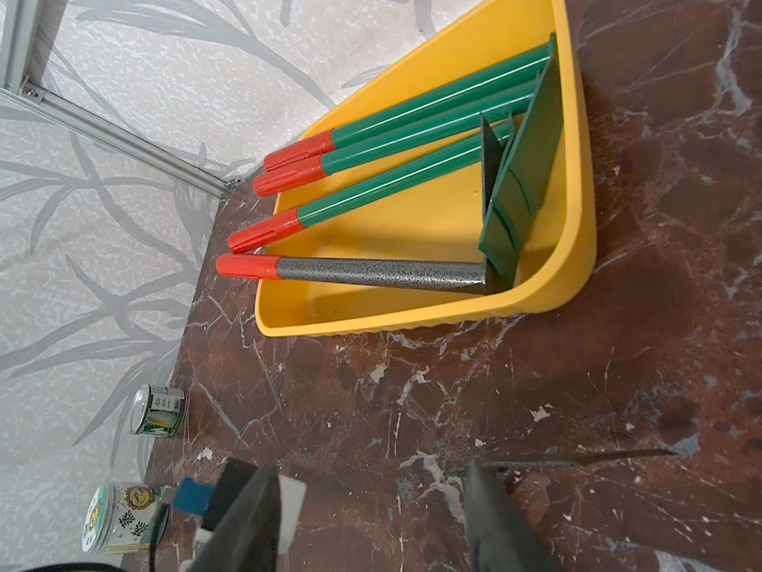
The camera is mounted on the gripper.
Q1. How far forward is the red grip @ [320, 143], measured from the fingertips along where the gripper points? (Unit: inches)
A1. about 15.5in

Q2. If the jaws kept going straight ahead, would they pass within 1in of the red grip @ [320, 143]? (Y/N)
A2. N

